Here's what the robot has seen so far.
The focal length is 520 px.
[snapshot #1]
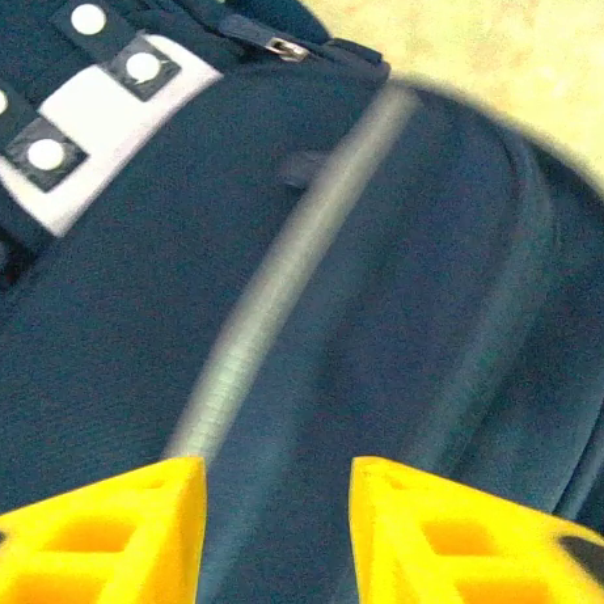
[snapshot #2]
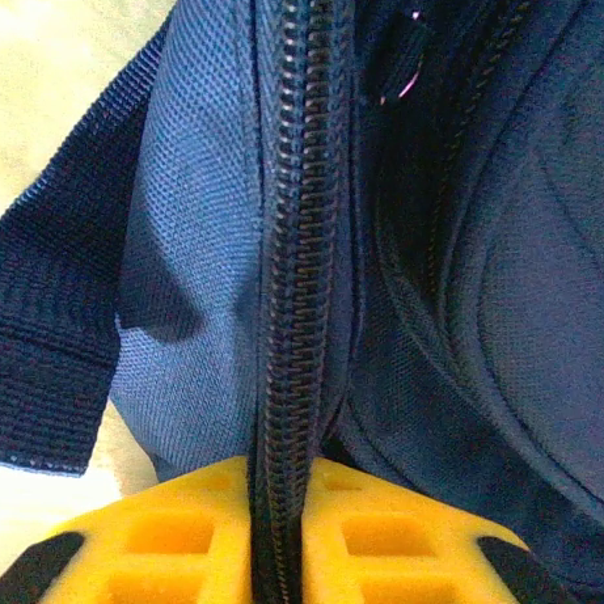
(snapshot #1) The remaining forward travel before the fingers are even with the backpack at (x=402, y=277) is 71 mm.
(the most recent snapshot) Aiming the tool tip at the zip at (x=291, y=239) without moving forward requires 2 mm to the right and 49 mm up.
